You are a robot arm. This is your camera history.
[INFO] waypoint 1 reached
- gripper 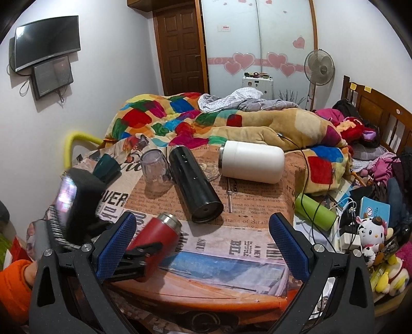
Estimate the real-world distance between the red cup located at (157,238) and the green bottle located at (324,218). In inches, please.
Approx. 18.6 inches.
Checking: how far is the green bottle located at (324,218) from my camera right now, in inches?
Approx. 14.2 inches.
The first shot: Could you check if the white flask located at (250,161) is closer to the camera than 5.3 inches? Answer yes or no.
No.
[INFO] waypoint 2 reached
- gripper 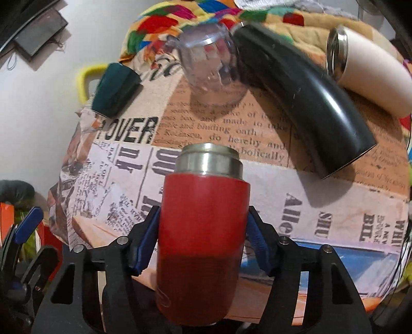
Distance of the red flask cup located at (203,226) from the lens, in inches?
Approx. 3.3 inches.
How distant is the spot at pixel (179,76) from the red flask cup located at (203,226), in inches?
Approx. 8.8 inches.
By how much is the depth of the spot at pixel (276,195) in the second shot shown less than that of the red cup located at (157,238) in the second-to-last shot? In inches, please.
3.6 inches.
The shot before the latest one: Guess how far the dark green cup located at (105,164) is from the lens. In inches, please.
Approx. 15.4 inches.
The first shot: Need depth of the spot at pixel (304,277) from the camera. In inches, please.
Approx. 2.3 inches.
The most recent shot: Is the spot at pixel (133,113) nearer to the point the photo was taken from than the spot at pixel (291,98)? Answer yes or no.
No.
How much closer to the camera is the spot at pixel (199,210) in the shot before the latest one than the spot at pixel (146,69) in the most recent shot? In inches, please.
5.9 inches.
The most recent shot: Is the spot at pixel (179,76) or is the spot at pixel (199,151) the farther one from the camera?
The spot at pixel (179,76).
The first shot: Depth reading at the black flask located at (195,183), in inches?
Approx. 11.6 inches.
